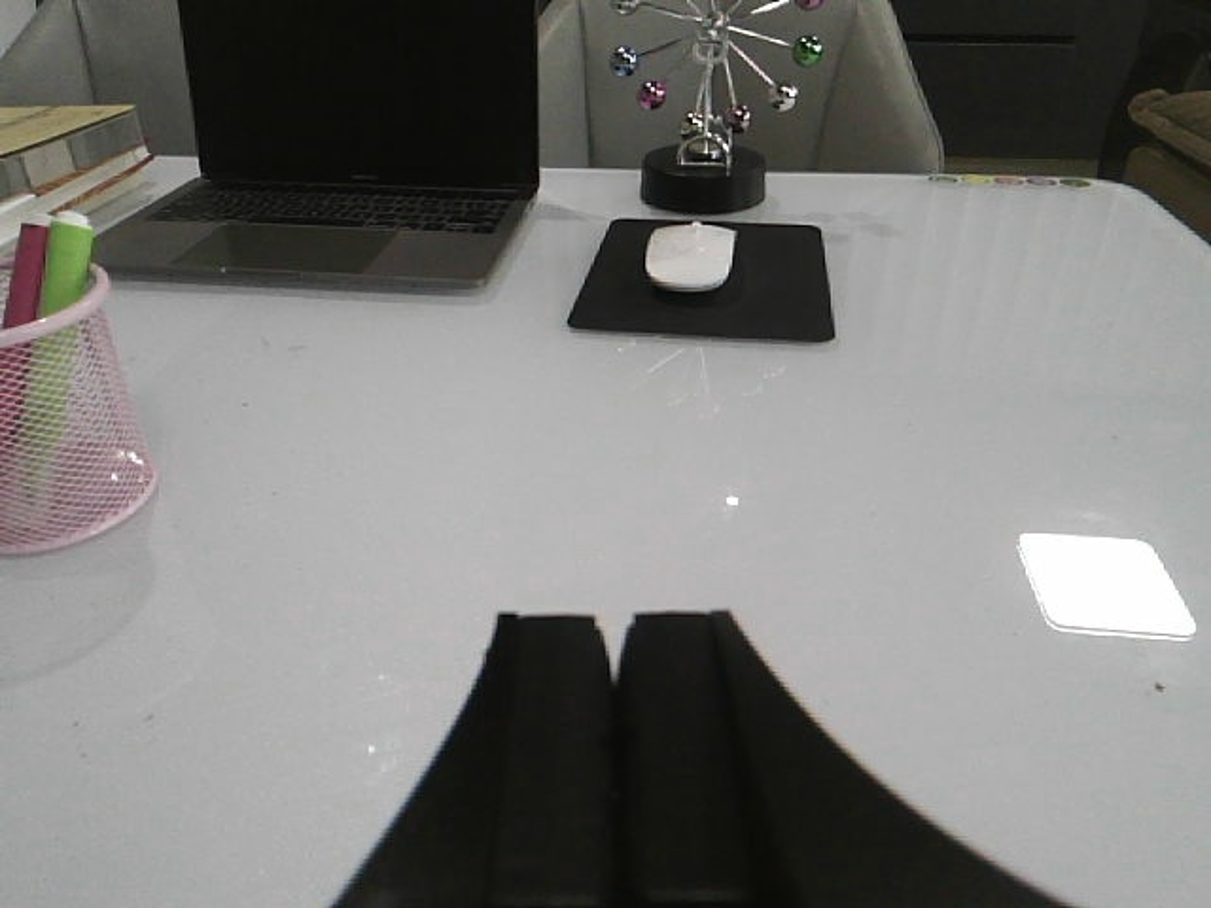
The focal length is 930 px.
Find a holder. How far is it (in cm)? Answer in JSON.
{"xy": [67, 436], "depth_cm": 38.4}
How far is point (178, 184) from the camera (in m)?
0.84
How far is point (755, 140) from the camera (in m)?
0.98
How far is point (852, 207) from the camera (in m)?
0.77
